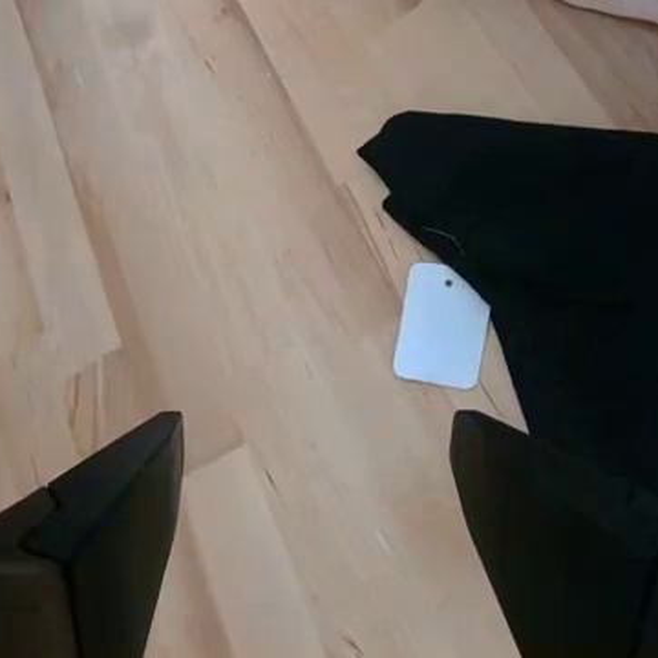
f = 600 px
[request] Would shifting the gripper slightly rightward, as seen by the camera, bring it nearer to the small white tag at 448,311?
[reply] Yes.
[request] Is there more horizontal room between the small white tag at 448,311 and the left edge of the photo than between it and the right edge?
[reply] Yes.
